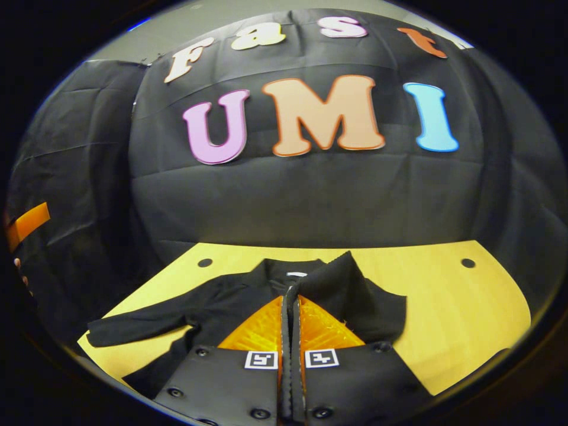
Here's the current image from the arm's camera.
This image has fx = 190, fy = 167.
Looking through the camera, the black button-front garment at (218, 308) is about 37.2 centimeters away.
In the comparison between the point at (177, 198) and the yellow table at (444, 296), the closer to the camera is the yellow table at (444, 296).
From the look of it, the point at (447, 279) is 35.9 centimeters from the camera.
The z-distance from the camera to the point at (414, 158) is 52.1 centimeters.
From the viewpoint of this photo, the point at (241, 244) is 75.3 centimeters away.
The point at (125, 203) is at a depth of 78.8 centimeters.
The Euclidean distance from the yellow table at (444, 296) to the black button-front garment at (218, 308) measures 54.6 centimeters.
